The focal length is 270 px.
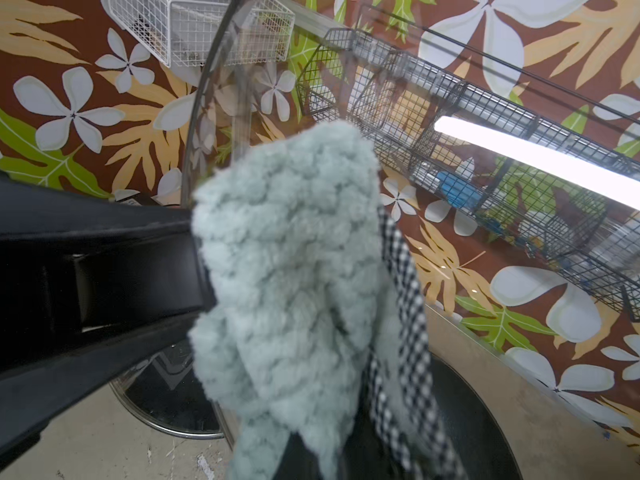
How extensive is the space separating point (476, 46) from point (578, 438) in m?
0.69

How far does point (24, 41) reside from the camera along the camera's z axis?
38.6 cm

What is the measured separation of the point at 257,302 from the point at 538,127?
1.627 ft

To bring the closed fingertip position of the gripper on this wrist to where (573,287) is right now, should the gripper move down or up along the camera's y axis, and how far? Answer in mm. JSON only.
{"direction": "down", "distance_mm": 30}

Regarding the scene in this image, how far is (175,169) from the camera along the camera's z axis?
2.320 ft

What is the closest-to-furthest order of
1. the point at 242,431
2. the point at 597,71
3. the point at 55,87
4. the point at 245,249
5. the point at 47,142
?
the point at 245,249 < the point at 242,431 < the point at 597,71 < the point at 55,87 < the point at 47,142

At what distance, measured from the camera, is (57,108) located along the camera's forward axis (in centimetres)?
45.4

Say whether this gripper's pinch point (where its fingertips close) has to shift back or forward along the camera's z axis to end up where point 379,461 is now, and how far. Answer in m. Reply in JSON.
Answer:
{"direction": "back", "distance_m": 0.034}

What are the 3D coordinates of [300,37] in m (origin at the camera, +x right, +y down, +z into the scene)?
(-0.042, -0.408, 0.579)

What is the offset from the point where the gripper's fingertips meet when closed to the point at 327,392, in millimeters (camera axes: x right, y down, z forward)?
(0, -16, -31)

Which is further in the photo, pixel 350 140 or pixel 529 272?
pixel 529 272

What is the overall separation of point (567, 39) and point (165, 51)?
0.56m

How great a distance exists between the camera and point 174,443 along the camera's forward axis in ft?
1.17

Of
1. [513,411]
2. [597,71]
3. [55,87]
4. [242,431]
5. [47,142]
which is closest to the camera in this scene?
[242,431]

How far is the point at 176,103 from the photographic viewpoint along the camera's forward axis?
616mm

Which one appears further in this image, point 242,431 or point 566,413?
point 566,413

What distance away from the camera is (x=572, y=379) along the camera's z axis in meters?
0.55

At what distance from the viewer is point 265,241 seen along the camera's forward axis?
0.213ft

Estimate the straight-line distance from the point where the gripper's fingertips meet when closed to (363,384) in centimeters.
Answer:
2.8

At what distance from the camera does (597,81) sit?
356 mm

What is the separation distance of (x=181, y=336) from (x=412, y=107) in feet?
1.76

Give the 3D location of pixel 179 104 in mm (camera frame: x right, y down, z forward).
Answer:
(-322, -290, 622)

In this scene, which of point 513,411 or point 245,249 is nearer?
point 245,249

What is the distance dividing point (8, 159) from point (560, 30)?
843mm

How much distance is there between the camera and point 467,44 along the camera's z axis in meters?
0.42

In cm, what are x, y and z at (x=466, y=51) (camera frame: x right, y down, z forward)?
(23.3, -28.0, 42.5)

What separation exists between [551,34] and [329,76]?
37.0 centimetres
